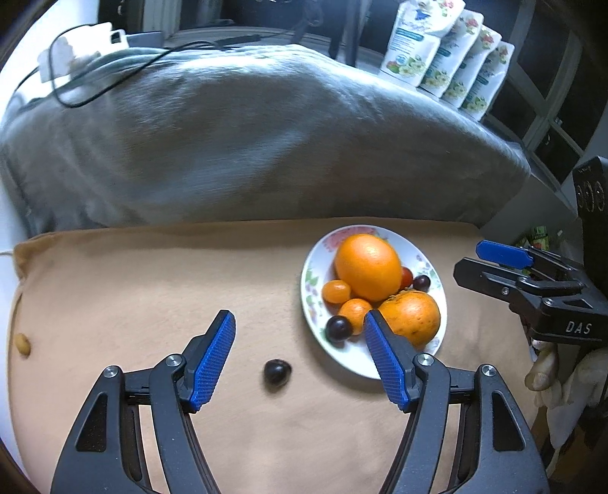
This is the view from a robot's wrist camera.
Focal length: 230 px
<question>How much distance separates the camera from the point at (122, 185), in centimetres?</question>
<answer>17.7 cm.</answer>
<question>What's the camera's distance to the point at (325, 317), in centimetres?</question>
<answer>22.0 cm.</answer>
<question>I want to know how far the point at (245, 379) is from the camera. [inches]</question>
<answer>7.4 in.</answer>
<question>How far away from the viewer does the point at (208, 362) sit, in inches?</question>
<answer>3.0 in.</answer>
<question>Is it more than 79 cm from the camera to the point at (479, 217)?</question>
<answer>No.</answer>
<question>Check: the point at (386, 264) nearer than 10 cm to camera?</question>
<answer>No.</answer>
